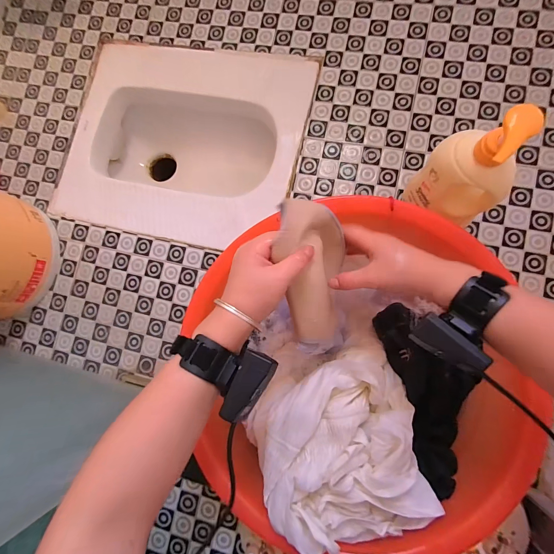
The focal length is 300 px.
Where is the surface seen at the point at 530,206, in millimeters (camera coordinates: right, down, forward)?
(435, -120, 521)

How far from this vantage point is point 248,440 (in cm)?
45.9

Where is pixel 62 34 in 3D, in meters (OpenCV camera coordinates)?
(-0.477, -0.541, 0.676)

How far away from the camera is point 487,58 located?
552 millimetres

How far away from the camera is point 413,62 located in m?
0.572

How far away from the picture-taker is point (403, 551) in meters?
0.365

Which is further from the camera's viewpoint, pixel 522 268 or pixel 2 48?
pixel 2 48

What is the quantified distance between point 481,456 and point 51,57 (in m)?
1.093

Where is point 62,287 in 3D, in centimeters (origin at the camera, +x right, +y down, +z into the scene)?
(-44.0, 2.2, 62.3)

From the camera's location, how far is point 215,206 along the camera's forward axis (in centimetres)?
60.6

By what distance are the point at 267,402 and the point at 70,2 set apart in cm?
94.7

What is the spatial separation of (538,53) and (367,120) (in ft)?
1.018

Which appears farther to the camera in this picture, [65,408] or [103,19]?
[103,19]

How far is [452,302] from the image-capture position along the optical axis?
0.302 metres

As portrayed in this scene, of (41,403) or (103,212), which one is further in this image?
(103,212)

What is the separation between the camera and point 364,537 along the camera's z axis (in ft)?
1.246

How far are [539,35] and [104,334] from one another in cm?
98.3

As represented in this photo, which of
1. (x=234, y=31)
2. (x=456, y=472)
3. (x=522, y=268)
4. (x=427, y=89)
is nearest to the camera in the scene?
(x=456, y=472)

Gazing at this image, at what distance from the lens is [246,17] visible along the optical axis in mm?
626

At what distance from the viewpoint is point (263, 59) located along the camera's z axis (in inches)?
24.21

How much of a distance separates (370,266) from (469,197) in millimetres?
172

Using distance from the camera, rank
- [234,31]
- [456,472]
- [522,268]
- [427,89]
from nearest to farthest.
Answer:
[456,472] < [522,268] < [427,89] < [234,31]

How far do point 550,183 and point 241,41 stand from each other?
25.14 inches
